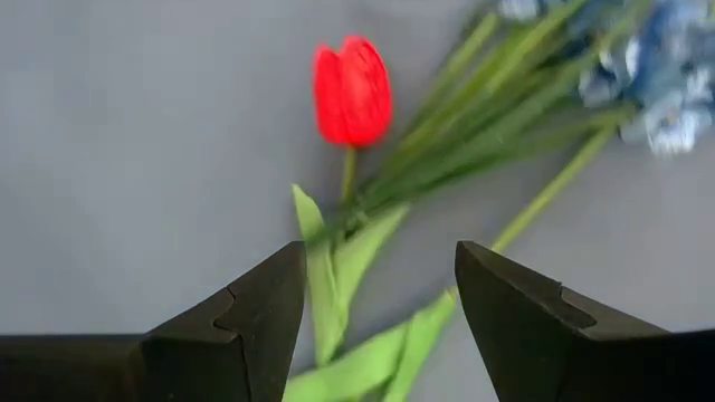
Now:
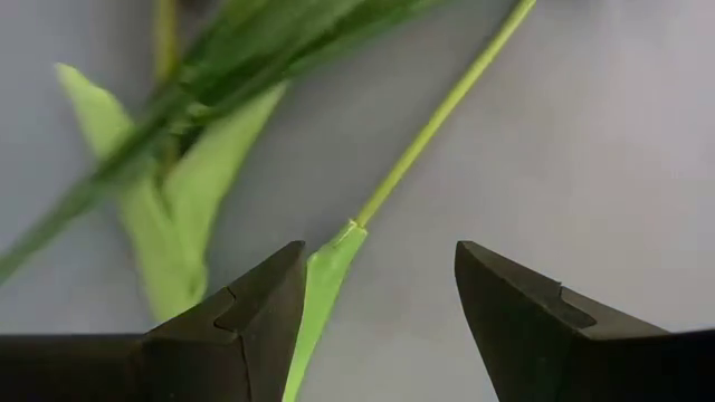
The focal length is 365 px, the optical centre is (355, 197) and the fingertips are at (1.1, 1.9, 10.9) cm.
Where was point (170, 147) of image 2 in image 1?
[343, 239]
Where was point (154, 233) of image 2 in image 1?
[326, 285]
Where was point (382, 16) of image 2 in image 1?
[490, 161]
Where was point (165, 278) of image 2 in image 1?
[328, 316]
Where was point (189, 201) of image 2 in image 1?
[347, 268]
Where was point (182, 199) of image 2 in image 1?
[343, 267]
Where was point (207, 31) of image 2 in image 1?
[372, 175]
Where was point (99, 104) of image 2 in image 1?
[309, 207]
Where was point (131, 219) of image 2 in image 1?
[315, 275]
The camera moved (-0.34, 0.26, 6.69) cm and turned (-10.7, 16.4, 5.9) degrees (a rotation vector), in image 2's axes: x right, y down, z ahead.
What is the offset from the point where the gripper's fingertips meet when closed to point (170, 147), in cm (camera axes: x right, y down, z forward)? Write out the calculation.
Same point in image 1: (343, 239)
Lens distortion: small
Corrected for the turn = (343, 239) rotated by (10.7, -16.4, -5.9) degrees = (236, 177)
Disparity in x = 236 − 170 = 66 px
Pixels from centre = 236 − 355 = -119 px
Depth = (focal length × move right − pixels from centre × move ahead) / disparity = (365 × (-0.34) − (-119) × 6.69) / 66 = (-124.1 − (-796.11)) / 66 = 672.01 / 66 = 10.2 cm
Right of the camera = (x − centre x) × depth / focal length = (170 − 355) × 10.2 / 365 = -5.2 cm
Down from the camera = (y − centre y) × depth / focal length = (147 − 197) × 10.2 / 365 = -1.4 cm
From the fingertips = (right, down, depth) − fingertips = (-5.2, -1.4, 10.2) − (1.1, 1.9, 10.9) = (-6.3, -3.3, -0.7) cm
Is that point where the fingertips would close? no
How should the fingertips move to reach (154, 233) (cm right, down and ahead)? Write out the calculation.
Same point in image 1: (326, 285)
Lens distortion: small
Corrected for the turn = (326, 285) rotated by (10.7, -16.4, -5.9) degrees = (224, 226)
Disparity in x = 224 − 154 = 70 px
Pixels from centre = 224 − 355 = -131 px
Depth = (focal length × move right − pixels from centre × move ahead) / disparity = (365 × (-0.34) − (-131) × 6.69) / 70 = (-124.1 − (-876.39)) / 70 = 752.29 / 70 = 10.7 cm
Right of the camera = (x − centre x) × depth / focal length = (154 − 355) × 10.7 / 365 = -5.9 cm
Down from the camera = (y − centre y) × depth / focal length = (233 − 197) × 10.7 / 365 = 1.1 cm
From the fingertips = (right, down, depth) − fingertips = (-5.9, 1.1, 10.7) − (1.1, 1.9, 10.9) = (-7.0, -0.8, -0.2) cm
Is that point where the fingertips would close? no
